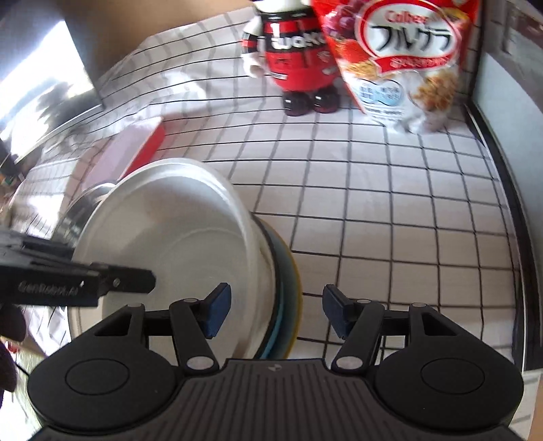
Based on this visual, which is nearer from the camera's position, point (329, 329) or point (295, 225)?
point (329, 329)

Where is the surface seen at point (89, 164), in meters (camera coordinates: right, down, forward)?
(-0.374, -0.131, 0.400)

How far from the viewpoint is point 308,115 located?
1.134 ft

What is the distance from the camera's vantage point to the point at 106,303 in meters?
0.15

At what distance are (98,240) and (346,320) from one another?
0.16m

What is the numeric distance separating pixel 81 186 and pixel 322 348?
49.5 centimetres

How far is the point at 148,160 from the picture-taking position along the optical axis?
1.238 feet

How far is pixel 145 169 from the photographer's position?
0.13 m

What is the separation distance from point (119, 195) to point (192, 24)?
381mm

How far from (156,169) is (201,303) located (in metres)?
0.08

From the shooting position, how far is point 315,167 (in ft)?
0.95

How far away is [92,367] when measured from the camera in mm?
45

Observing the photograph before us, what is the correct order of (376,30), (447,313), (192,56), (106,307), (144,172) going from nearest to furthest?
(144,172) → (106,307) → (447,313) → (376,30) → (192,56)

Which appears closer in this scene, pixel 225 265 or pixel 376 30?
pixel 225 265

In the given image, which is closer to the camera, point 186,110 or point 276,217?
point 276,217

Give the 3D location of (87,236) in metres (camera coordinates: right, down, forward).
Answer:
(-0.127, 0.006, 0.138)

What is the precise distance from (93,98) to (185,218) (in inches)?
17.65

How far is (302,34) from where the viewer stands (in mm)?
230

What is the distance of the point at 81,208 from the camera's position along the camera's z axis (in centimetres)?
28.6

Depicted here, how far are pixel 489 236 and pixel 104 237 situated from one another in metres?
0.34

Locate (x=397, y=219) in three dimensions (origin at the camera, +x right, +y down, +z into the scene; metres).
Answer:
(0.123, -0.009, 0.232)

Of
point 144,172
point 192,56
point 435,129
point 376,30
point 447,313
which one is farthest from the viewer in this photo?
point 192,56

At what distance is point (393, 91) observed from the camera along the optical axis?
24.0 cm
